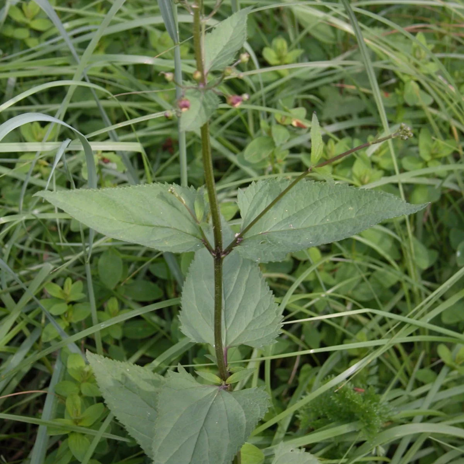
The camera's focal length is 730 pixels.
The point at (141,329) and the point at (230,33): which of them is farther from the lens? Use a full sentence.
Seen from the camera, of the point at (141,329) and the point at (230,33) the further one is the point at (141,329).
Which is closer to the camera if you compare the point at (190,226) and the point at (415,376)? Use a full sentence.
Of the point at (190,226) and the point at (415,376), the one in front from the camera's view is the point at (190,226).
How far is the opposite leaf pair near (258,241) from where the picture was taken? Use centimeters. Use a full sentence.
The depth of the opposite leaf pair near (258,241) is 31.4 cm.
How far is the serrated green leaf near (310,215) from where the picture was taken? Use centimeters. Use a full sentence.
The depth of the serrated green leaf near (310,215) is 31.7 cm.
Estimate the real-world distance between the serrated green leaf near (310,215) and the opposite leaf pair near (258,241). Use centimeters. Use a full sentence.
Taking depth into account, the serrated green leaf near (310,215) and the opposite leaf pair near (258,241) are 2.5 cm apart.
Give me the direct distance from the point at (190,226) to the point at (141,329). Use centimeters. Use a full sentence.
Taking depth into account, the point at (190,226) and the point at (141,329) are 16.6 cm apart.
